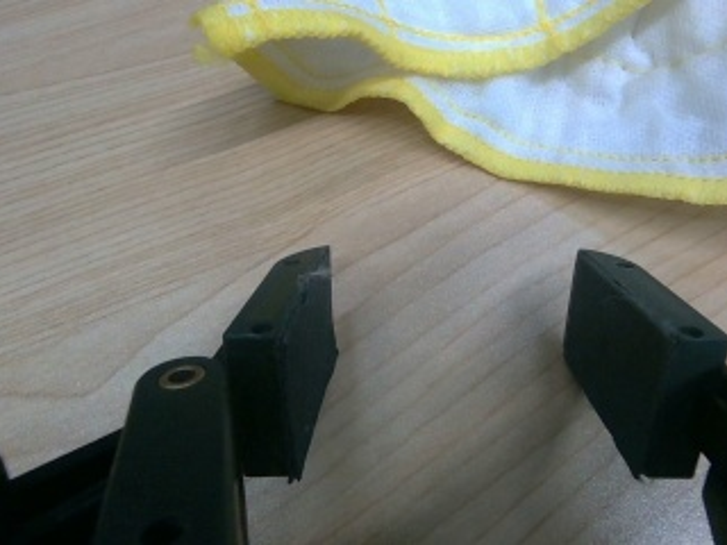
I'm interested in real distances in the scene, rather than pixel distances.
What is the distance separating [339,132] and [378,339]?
63mm

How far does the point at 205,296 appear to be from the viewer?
0.383 ft

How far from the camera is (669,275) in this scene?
110 millimetres

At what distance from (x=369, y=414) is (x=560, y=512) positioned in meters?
0.04

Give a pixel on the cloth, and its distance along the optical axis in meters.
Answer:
[655,94], 0.122 meters

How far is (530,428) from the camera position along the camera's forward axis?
0.10 meters

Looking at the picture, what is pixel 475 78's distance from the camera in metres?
0.13

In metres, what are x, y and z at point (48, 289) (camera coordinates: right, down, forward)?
(-0.073, 0.004, 0.121)

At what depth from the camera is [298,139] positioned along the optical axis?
13.9 cm

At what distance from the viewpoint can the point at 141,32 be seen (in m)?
0.17

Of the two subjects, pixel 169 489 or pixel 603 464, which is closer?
pixel 169 489

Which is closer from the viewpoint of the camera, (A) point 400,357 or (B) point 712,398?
(B) point 712,398

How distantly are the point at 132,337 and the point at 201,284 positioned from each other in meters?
0.02

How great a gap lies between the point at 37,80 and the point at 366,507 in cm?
15.7

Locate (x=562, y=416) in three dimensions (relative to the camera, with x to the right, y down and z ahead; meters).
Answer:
(0.041, 0.029, 0.097)

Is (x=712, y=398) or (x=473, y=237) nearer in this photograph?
(x=712, y=398)

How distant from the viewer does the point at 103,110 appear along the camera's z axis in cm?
15.0

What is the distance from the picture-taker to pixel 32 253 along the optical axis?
0.415 feet
